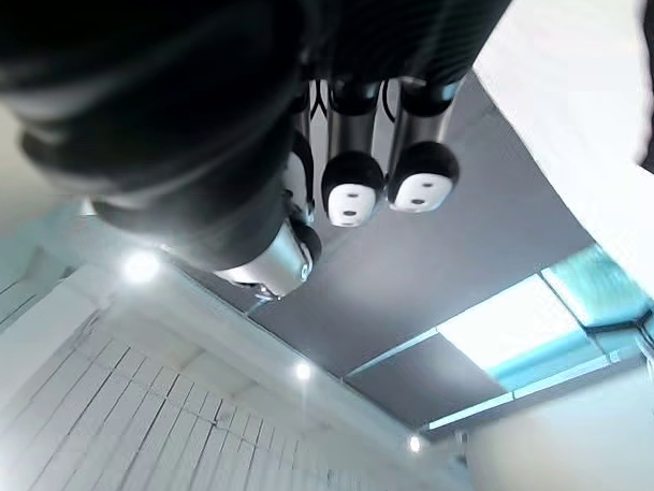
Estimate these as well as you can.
Quick one: depth of the spot at pixel 43,88?
A) 7 centimeters
B) 3 centimeters
C) 5 centimeters
C

Any idea how far the spot at pixel 450,88 is from the spot at pixel 366,132?
A) 8 centimeters
B) 4 centimeters
C) 14 centimeters
D) 24 centimeters
B

Measure how far the spot at pixel 166,371 and the spot at pixel 313,70 are from each other.
A) 117 centimeters
B) 57 centimeters
C) 242 centimeters
D) 500 centimeters
C

Distance of the spot at pixel 450,88 from the lens?
A) 11 centimeters
B) 7 centimeters
A

